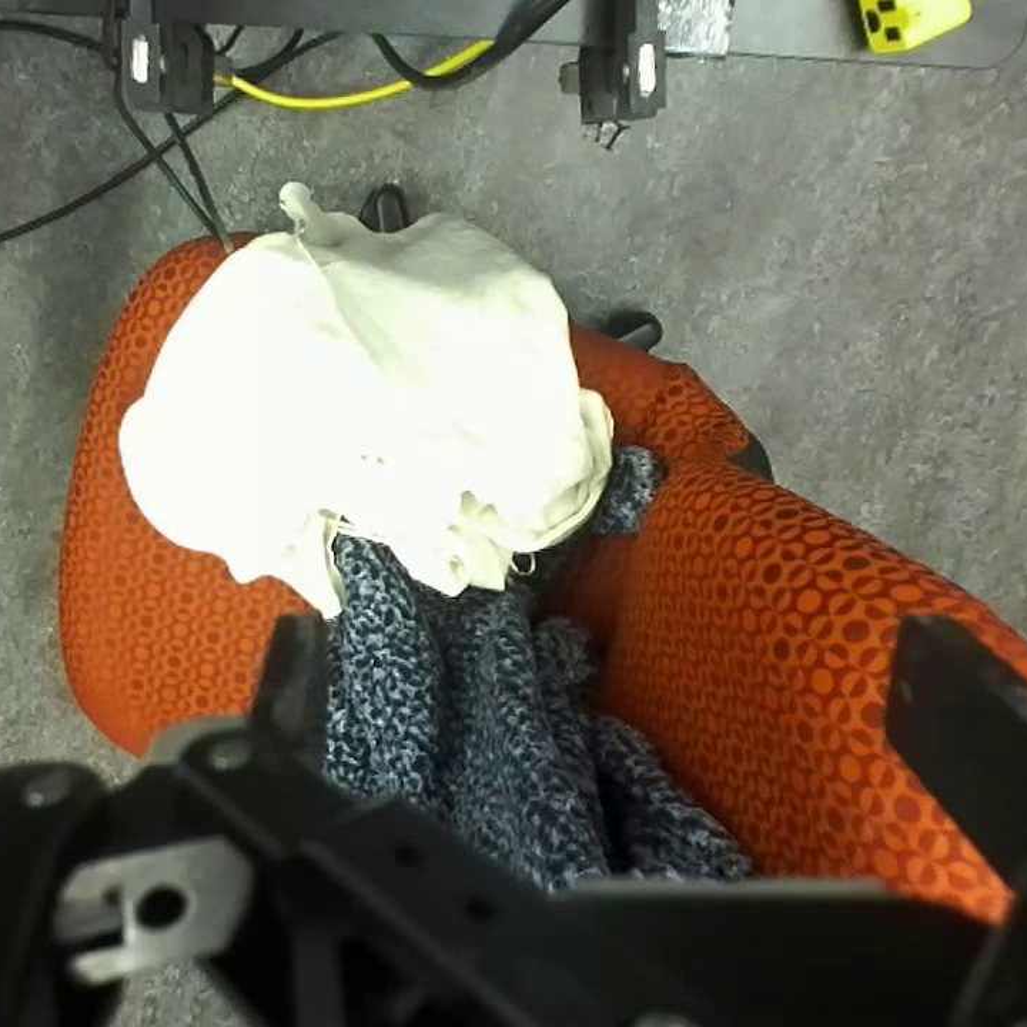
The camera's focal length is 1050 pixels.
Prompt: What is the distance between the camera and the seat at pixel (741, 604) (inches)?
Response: 22.1 inches

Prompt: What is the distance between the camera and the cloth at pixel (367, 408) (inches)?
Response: 29.3 inches

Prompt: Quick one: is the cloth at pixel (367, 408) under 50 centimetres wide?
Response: yes

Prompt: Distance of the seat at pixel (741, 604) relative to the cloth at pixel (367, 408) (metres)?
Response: 0.302 metres

